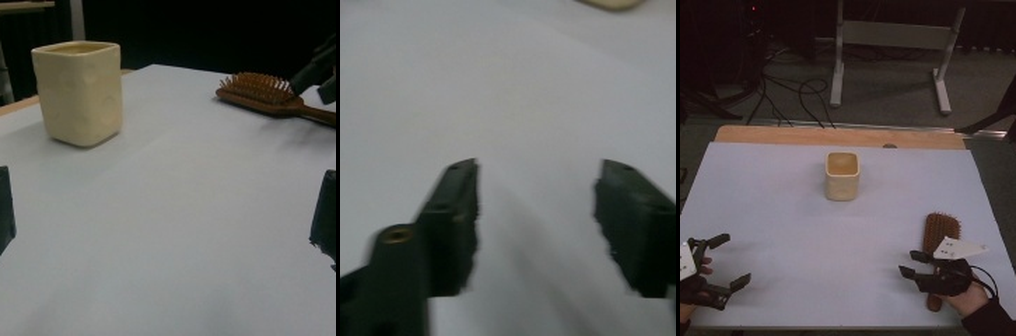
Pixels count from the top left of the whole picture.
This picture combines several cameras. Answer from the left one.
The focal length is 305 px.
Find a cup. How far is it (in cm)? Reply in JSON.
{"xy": [77, 90], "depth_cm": 32.8}
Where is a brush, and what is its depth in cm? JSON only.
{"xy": [271, 90], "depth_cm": 45.0}
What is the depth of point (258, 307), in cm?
18.4
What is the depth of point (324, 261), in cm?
21.4
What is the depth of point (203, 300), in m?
0.188
